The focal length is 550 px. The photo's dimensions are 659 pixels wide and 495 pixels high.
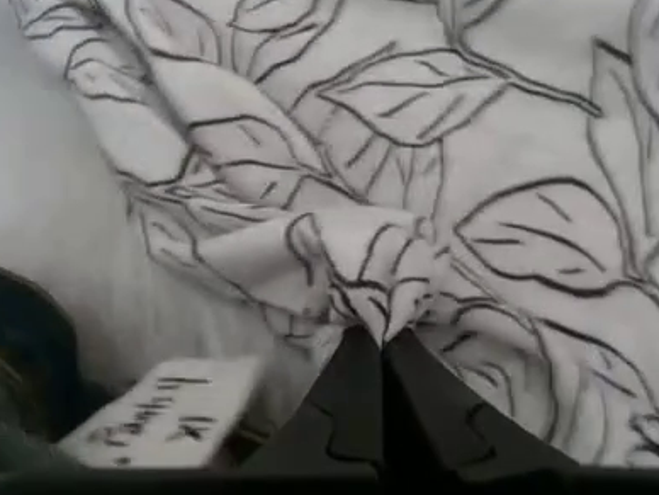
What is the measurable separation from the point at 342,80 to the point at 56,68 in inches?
4.00

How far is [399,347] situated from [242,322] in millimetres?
78

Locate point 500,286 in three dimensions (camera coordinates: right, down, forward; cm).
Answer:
(4.5, 1.1, 14.7)

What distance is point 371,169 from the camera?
162 millimetres

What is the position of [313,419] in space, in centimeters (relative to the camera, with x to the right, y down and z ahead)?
(-0.2, 2.2, 6.9)

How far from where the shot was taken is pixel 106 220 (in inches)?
7.19

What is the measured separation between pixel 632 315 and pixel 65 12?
204mm

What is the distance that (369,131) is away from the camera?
6.43 inches

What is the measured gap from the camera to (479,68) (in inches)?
6.34

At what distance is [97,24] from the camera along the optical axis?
19.1 cm

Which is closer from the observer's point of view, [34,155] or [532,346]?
[532,346]

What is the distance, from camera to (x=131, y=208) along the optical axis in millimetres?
179

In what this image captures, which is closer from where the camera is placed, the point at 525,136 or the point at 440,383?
the point at 440,383

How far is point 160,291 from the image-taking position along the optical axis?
17.3 centimetres

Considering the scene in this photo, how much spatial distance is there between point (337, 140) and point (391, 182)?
0.02 m

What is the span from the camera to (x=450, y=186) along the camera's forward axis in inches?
6.15
